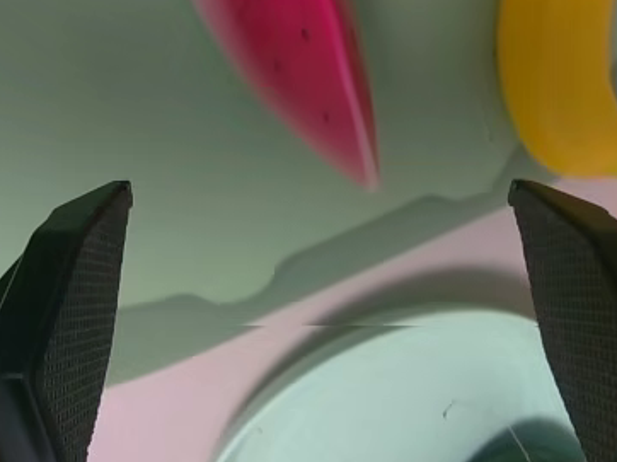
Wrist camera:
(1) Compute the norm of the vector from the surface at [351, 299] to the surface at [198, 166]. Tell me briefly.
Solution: Measured point to point, the surface at [351, 299] and the surface at [198, 166] are 8.6 centimeters apart.
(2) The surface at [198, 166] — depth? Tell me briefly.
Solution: The depth of the surface at [198, 166] is 22.1 centimeters.
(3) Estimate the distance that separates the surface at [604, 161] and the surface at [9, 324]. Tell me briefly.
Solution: A string stretched from the surface at [604, 161] to the surface at [9, 324] would measure 21.9 centimeters.
